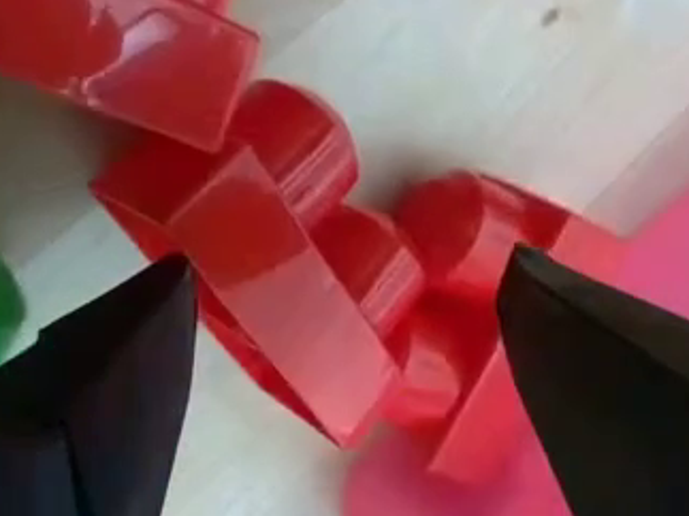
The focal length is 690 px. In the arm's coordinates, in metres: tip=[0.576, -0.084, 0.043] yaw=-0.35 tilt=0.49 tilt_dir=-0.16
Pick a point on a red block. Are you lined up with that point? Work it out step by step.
Red block: at (276, 271)
Spot straight below the gripper: (318, 258)
Gap right in the image ≈ -0.008 m
Gap up in the image ≈ -0.002 m
Image right, in the arm's axes = (cos(yaw), sin(yaw)) = (cos(-0.35), sin(-0.35)) = (0.939, -0.343)
Image up, in the arm's axes = (-sin(yaw), cos(yaw)) = (0.343, 0.939)
Move = gap right * image right + gap up * image up = -0.008 * (0.939, -0.343) + (-0.002) * (0.343, 0.939) = (-0.008, 0.001) m
New position = tip + move = (0.576, -0.084) + (-0.008, 0.001) = (0.568, -0.083) m
Distance to move = sqrt((-0.008)^2 + 0.001^2) = 0.008 m
Lined up (within 0.02 m)? 0.008 < 0.02, so yes
